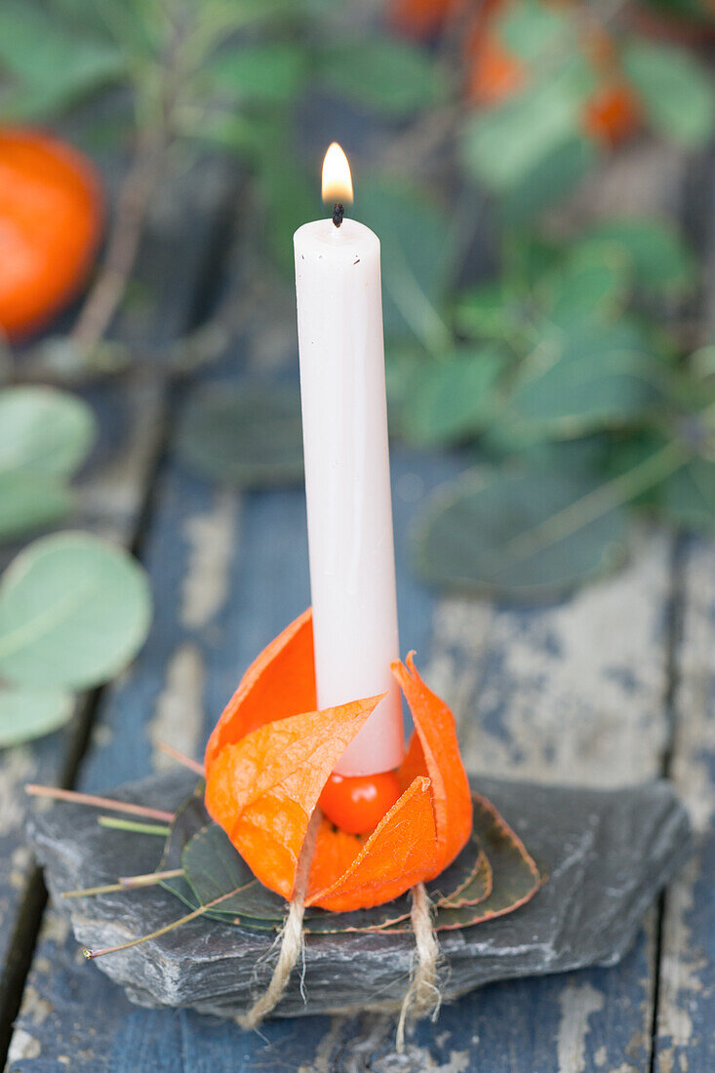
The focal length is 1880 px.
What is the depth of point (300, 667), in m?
0.37
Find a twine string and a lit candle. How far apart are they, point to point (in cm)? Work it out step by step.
Twine string: pixel (287, 935), depth ≈ 34.1 cm
Lit candle: pixel (349, 470), depth ≈ 32.9 cm
Gap across the image ≈ 8.5 cm
Depth gap = 34.1 − 32.9 = 1.2 cm
Straight-line distance = √(gap across the image² + depth gap²) = √(8.5² + 1.2²) = 8.6 cm
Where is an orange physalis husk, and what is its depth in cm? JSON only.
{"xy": [298, 766], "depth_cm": 33.6}
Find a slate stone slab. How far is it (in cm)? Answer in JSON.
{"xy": [377, 969], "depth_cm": 35.6}
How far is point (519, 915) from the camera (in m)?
0.37
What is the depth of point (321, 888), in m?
0.35
